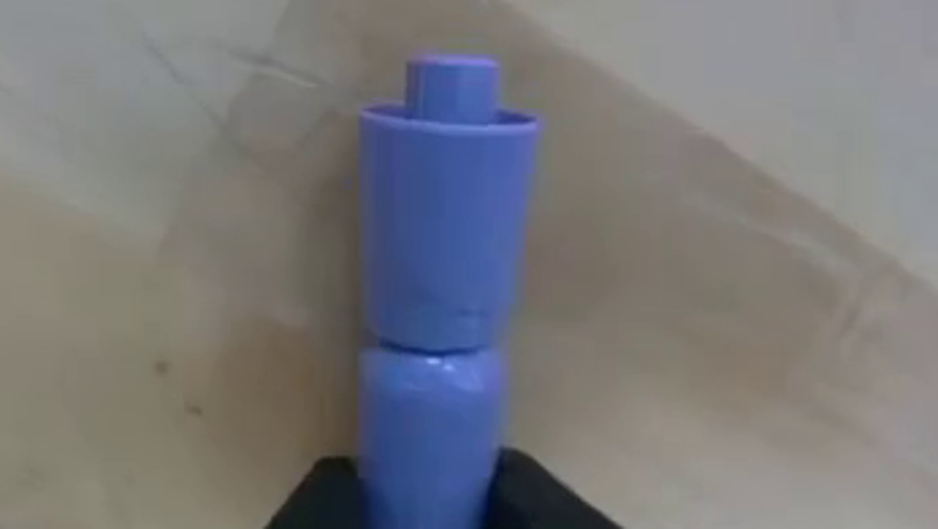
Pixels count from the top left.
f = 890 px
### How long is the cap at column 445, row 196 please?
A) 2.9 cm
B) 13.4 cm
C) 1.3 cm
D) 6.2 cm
A

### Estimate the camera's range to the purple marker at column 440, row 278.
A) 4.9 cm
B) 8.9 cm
B

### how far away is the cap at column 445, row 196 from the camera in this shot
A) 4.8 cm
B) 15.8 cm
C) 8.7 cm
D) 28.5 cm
C

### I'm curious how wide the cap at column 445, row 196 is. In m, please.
0.017 m.

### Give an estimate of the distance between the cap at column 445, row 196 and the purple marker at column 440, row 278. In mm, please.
8 mm.

